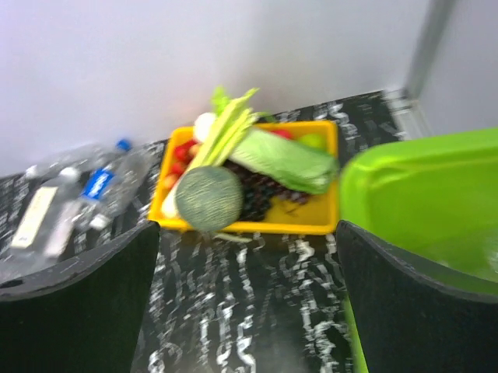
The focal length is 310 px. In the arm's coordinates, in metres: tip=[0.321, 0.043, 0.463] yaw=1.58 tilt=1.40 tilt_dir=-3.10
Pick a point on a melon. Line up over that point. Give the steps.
Melon: pixel (210, 197)
Spot straight below the gripper: (308, 326)
Gap right in the image ≈ -0.127 m
Gap up in the image ≈ 0.180 m
Image right, in the arm's axes = (cos(yaw), sin(yaw)) = (cos(1.58), sin(1.58)) = (-0.009, 1.000)
Image up, in the arm's axes = (-sin(yaw), cos(yaw)) = (-1.000, -0.009)
Move = gap right × image right + gap up × image up = -0.127 × (-0.009, 1.000) + 0.180 × (-1.000, -0.009) = (-0.179, -0.129) m
New position = tip + move = (0.321, 0.043) + (-0.179, -0.129) = (0.142, -0.086) m
Length of the move = √((-0.179)² + (-0.129)²) = 0.221 m
Lined up before the move (within 0.02 m)? 0.221 ≥ 0.02, so no
